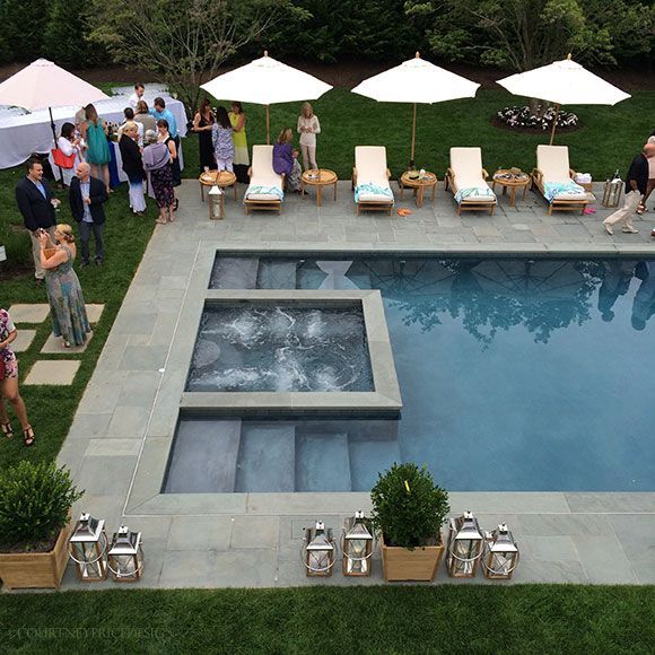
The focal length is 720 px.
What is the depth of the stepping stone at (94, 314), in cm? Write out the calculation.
Edges: (94, 303), (94, 323)
Physical size ≈ 30.8 cm
Size in the image = 323 − 303 = 20 px
Distance from the camera = focal length × physical size / size in the image = 720 × 30.8 / 20 = 1108.8 cm
